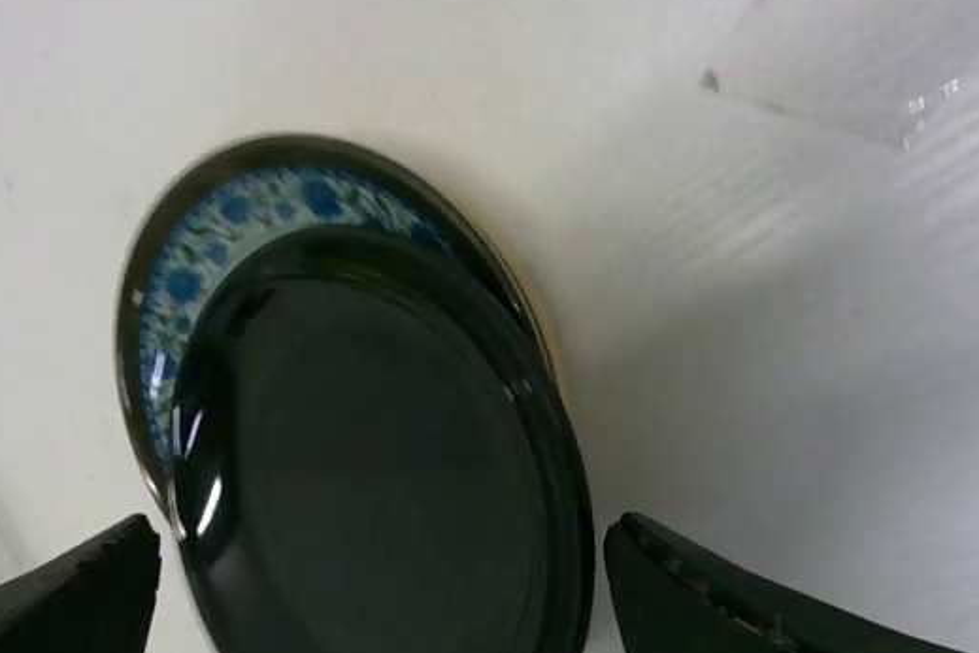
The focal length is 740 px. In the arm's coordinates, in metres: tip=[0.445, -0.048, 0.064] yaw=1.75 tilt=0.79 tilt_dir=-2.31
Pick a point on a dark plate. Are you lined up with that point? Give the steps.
Dark plate: pixel (383, 508)
Where the gripper would land if lowered straight down: (466, 471)
Gap right in the picture ≈ -0.025 m
Gap up in the picture ≈ -0.016 m
Picture right, in the arm's axes = (cos(yaw), sin(yaw)) = (cos(1.75), sin(1.75)) = (-0.178, 0.984)
Picture up, in the arm's axes = (-sin(yaw), cos(yaw)) = (-0.984, -0.178)
Move = gap right × picture right + gap up × picture up = -0.025 × (-0.178, 0.984) + (-0.016) × (-0.984, -0.178) = (0.020, -0.022) m
New position = tip + move = (0.445, -0.048) + (0.020, -0.022) = (0.465, -0.070) m
Length of the move = √(0.020² + (-0.022)²) = 0.030 m
Lined up (within 0.02 m)? 0.030 ≥ 0.02, so no
